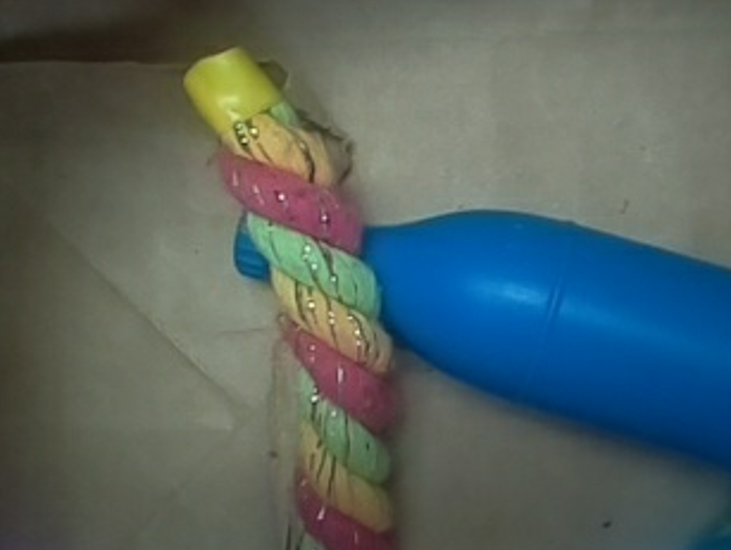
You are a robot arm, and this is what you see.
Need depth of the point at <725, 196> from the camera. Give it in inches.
4.7 in, roughly.
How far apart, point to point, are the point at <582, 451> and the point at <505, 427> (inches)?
They're about 0.5 in apart.
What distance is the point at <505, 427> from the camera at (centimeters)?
Looks like 12.6 cm.
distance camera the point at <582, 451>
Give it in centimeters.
Around 12.5 cm.
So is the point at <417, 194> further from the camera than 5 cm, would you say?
Yes
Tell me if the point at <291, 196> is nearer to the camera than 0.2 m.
Yes
